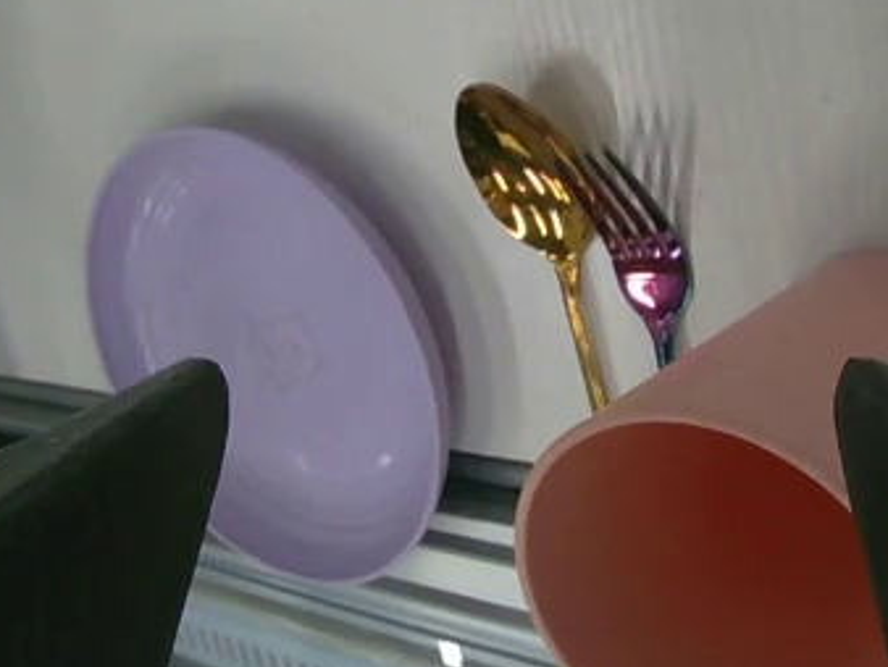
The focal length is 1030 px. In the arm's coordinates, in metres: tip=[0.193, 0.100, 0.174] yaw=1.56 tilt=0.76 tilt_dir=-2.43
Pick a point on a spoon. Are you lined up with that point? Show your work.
Spoon: pixel (521, 164)
Spot straight below the gripper: (853, 137)
Gap right in the picture ~ -0.094 m
Gap up in the picture ~ -0.017 m
Picture right, in the arm's axes = (cos(yaw), sin(yaw)) = (cos(1.56), sin(1.56)) = (0.011, 1.000)
Picture up, in the arm's axes = (-sin(yaw), cos(yaw)) = (-1.000, 0.011)
Move = gap right * picture right + gap up * picture up = -0.094 * (0.011, 1.000) + (-0.017) * (-1.000, 0.011) = (0.016, -0.094) m
New position = tip + move = (0.193, 0.100) + (0.016, -0.094) = (0.209, 0.006) m
Length of the move = sqrt(0.016**2 + (-0.094)**2) = 0.095 m
Lined up (within 0.02 m)? 0.095 >= 0.02, so no
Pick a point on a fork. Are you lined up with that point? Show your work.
Fork: pixel (644, 245)
Spot straight below the gripper: (853, 137)
Gap right in the picture ~ -0.059 m
Gap up in the picture ~ -0.042 m
Picture right, in the arm's axes = (cos(yaw), sin(yaw)) = (cos(1.56), sin(1.56)) = (0.011, 1.000)
Picture up, in the arm's axes = (-sin(yaw), cos(yaw)) = (-1.000, 0.011)
Move = gap right * picture right + gap up * picture up = -0.059 * (0.011, 1.000) + (-0.042) * (-1.000, 0.011) = (0.041, -0.059) m
New position = tip + move = (0.193, 0.100) + (0.041, -0.059) = (0.234, 0.041) m
Length of the move = sqrt(0.041**2 + (-0.059)**2) = 0.072 m
Lined up (within 0.02 m)? 0.072 >= 0.02, so no
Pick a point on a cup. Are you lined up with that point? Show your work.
Cup: pixel (692, 558)
Spot straight below the gripper: (853, 137)
Gap right in the picture ~ -0.003 m
Gap up in the picture ~ -0.083 m
Picture right, in the arm's axes = (cos(yaw), sin(yaw)) = (cos(1.56), sin(1.56)) = (0.011, 1.000)
Picture up, in the arm's axes = (-sin(yaw), cos(yaw)) = (-1.000, 0.011)
Move = gap right * picture right + gap up * picture up = -0.003 * (0.011, 1.000) + (-0.083) * (-1.000, 0.011) = (0.083, -0.004) m
New position = tip + move = (0.193, 0.100) + (0.083, -0.004) = (0.276, 0.096) m
Length of the move = sqrt(0.083**2 + (-0.004)**2) = 0.083 m
Lined up (within 0.02 m)? 0.083 >= 0.02, so no
